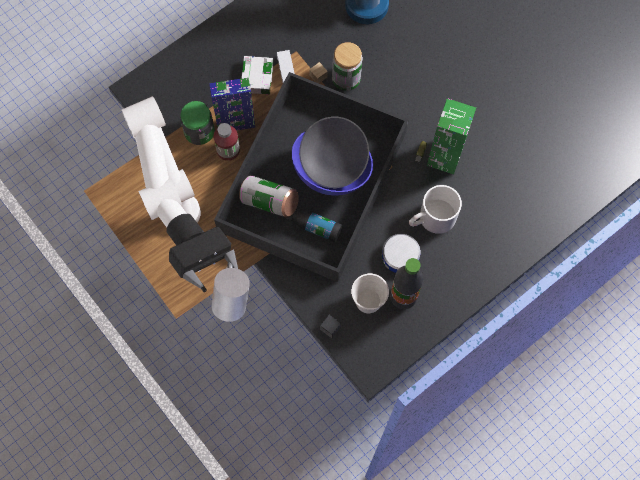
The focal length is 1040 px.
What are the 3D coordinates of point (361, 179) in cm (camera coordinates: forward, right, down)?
(235.1, 9.3, -13.6)

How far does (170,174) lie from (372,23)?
0.688 m

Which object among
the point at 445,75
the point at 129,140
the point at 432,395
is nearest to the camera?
the point at 432,395

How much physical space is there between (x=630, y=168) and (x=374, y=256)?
63.8 cm

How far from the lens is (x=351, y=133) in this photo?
2.350m

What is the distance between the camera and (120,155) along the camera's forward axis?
345.3 cm

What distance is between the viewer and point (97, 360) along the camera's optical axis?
3.229 metres

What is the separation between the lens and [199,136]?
2392 millimetres

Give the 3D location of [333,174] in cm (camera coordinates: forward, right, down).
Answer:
(236.7, 3.1, -14.8)

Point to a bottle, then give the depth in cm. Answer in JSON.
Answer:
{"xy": [316, 224], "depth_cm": 233.2}

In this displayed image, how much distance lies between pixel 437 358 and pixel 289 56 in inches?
46.54

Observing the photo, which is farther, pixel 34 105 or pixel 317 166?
pixel 34 105

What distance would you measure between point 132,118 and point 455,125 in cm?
67.8

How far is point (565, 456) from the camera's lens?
3142 millimetres

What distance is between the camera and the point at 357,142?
2349 mm

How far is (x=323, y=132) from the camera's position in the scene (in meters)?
2.365

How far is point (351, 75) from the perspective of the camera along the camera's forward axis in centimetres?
241.4

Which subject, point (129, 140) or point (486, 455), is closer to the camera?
point (486, 455)
